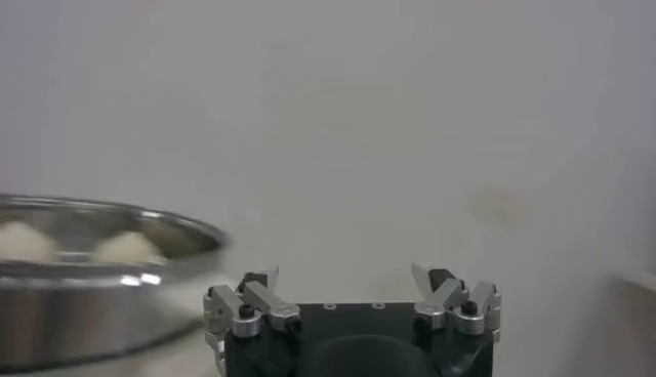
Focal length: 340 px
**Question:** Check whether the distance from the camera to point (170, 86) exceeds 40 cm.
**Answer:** Yes

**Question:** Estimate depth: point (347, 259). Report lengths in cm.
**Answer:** About 63.9 cm

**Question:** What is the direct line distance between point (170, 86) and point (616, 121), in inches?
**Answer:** About 33.7 in

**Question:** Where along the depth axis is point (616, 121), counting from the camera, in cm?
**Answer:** About 57.8 cm

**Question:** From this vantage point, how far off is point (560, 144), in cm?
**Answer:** About 58.8 cm

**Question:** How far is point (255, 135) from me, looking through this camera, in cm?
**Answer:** About 68.7 cm

